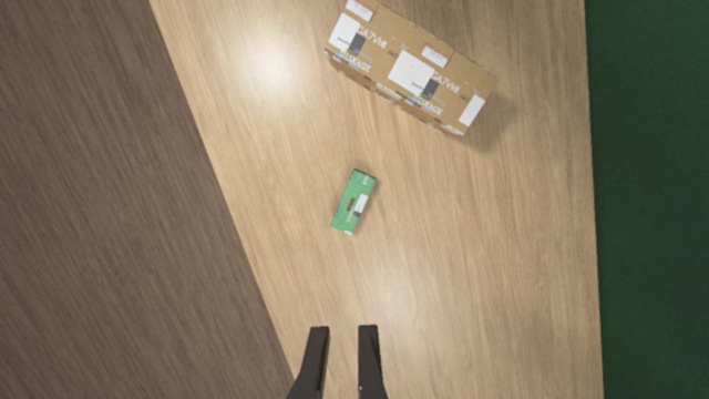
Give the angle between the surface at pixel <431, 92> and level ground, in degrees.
0 deg
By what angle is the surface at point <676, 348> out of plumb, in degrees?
0 deg
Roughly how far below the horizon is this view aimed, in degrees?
75 deg
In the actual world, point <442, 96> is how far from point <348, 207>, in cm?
20.2 cm
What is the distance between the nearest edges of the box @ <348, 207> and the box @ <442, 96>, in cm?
10.2 cm
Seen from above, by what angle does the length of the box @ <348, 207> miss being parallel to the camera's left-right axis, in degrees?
67 deg
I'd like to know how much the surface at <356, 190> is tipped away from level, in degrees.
0 deg
